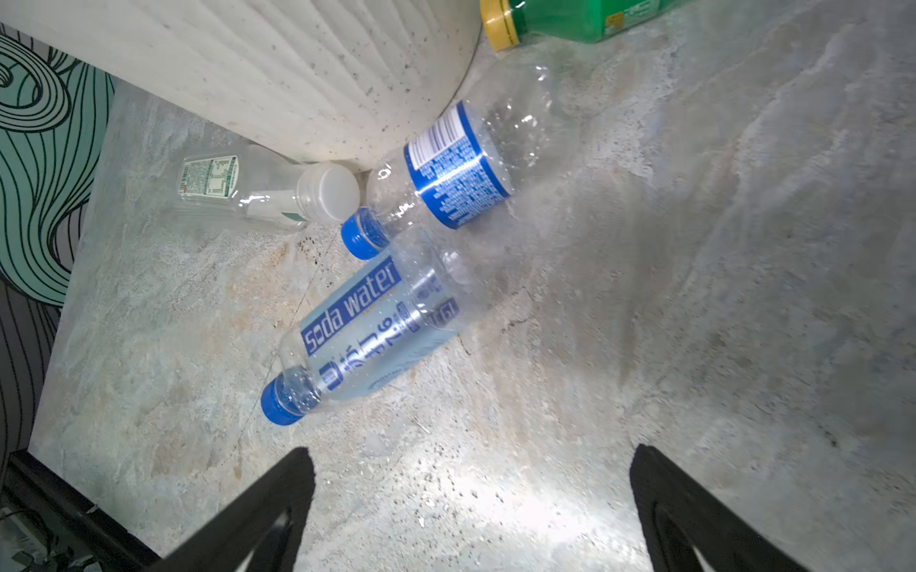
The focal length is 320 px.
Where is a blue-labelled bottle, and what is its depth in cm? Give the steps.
Pixel: (411, 299)
Opposite edges: (331, 295), (395, 377)
Size in the image = √((395 - 331)² + (377 - 295)²) = 104 px
Real size ≈ 5.8 cm
Distance = focal length · real size / size in the image = 320 · 5.8 / 104 = 17.8 cm
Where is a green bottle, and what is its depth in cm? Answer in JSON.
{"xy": [583, 20], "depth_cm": 17.7}
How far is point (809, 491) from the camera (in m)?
0.139
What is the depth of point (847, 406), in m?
0.138
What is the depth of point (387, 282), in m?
0.172
